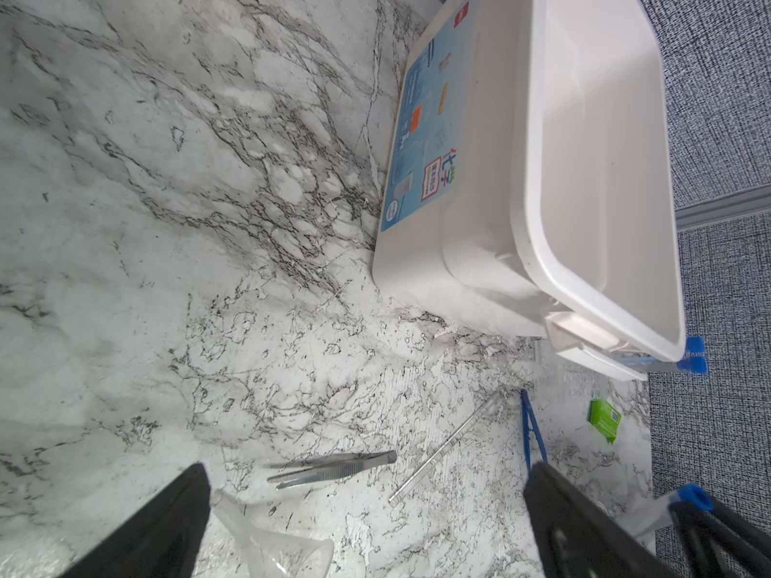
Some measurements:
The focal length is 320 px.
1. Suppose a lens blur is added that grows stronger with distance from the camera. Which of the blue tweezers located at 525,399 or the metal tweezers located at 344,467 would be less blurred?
The metal tweezers.
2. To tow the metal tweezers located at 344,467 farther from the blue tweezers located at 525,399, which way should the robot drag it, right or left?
Left.
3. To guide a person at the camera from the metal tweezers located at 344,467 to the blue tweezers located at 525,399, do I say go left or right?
Right.
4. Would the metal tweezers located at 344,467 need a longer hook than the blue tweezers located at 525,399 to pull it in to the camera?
No.
